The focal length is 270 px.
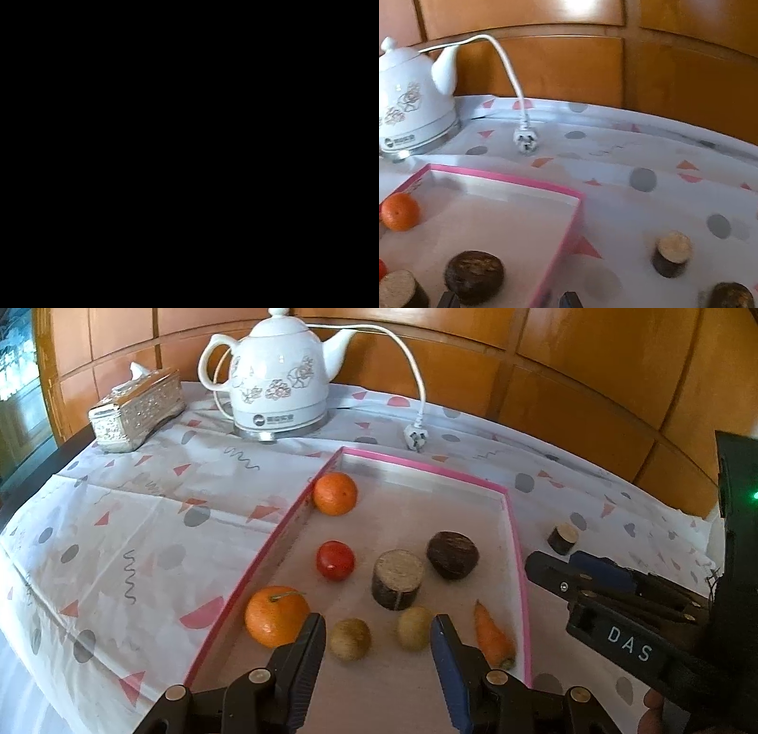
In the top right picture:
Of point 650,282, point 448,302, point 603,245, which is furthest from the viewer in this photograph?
point 603,245

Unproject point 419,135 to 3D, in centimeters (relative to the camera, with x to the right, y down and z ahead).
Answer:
(-22.0, -3.8, 36.7)

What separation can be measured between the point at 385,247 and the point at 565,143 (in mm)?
263

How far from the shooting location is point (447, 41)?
1.502 ft

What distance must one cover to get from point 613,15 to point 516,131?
23.3 centimetres

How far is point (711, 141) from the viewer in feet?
1.295

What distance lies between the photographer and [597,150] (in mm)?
360

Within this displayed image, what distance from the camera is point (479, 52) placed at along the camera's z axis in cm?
45.2

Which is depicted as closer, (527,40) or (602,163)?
(602,163)

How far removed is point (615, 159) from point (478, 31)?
0.327 meters

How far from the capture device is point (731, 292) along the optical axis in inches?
6.40

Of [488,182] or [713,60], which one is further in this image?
[713,60]

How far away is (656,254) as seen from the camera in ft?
0.666

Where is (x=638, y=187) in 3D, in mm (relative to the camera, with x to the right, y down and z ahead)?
(78, 33, 292)

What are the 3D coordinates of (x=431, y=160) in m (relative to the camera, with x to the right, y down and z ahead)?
(-0.184, 0.002, 0.335)

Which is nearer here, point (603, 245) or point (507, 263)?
point (507, 263)

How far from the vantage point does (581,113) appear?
419mm

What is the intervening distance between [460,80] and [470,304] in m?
0.441

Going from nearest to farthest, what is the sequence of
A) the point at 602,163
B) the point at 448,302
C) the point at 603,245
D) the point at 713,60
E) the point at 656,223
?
the point at 448,302 < the point at 603,245 < the point at 656,223 < the point at 602,163 < the point at 713,60

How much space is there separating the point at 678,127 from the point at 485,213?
0.318 m

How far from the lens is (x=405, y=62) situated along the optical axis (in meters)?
0.338

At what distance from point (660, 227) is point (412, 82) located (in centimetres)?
36.8

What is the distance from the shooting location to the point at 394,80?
12.84 inches
